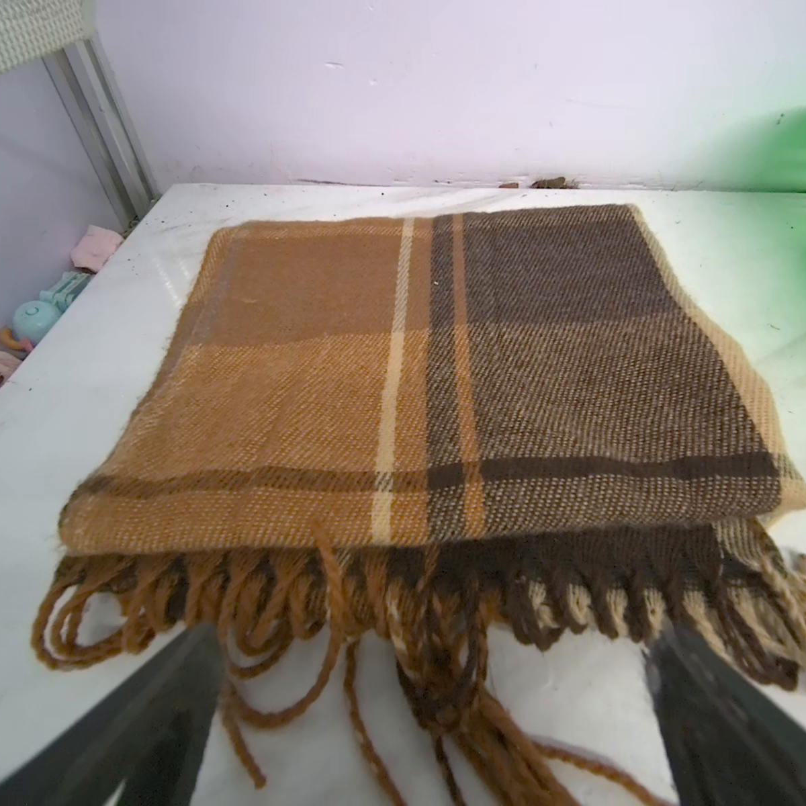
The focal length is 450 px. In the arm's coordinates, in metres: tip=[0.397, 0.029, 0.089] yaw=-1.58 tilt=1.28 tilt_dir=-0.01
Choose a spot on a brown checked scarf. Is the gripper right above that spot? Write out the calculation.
Brown checked scarf: pixel (450, 432)
Spot straight below the gripper: (446, 729)
Error right in the picture: about 0.001 m
Error up in the picture: about 0.084 m
Picture right, in the arm's axes = (cos(yaw), sin(yaw)) = (cos(-1.58), sin(-1.58)) = (-0.009, -1.000)
Picture up, in the arm's axes = (-sin(yaw), cos(yaw)) = (1.000, -0.009)
Move = error right * picture right + error up * picture up = 0.001 * (-0.009, -1.000) + 0.084 * (1.000, -0.009) = (0.084, -0.002) m
Target = tip + move = (0.397, 0.029) + (0.084, -0.002) = (0.481, 0.027) m
Distance to move = sqrt(0.084^2 + (-0.002)^2) = 0.084 m
Lined up (within 0.02 m)? 0.084 >= 0.02, so no
